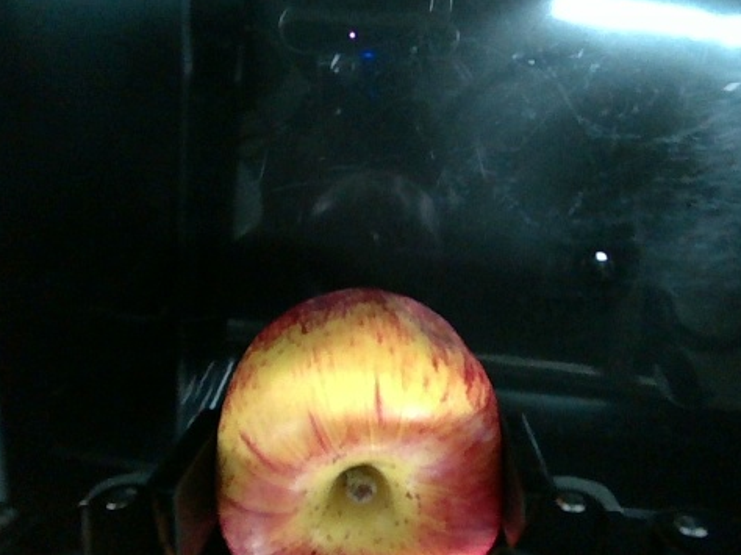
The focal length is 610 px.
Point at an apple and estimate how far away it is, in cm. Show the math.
Position in the image: (361, 479)
Endpoints: (218, 443), (499, 443)
Size in the image = 499 − 218 = 281 px
True size ≈ 6.1 cm
Distance from the camera = focal length × true size / size in the image = 610 × 6.1 / 281 = 13.2 cm
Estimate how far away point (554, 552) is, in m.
0.093
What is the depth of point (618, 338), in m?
0.226
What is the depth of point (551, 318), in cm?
22.3
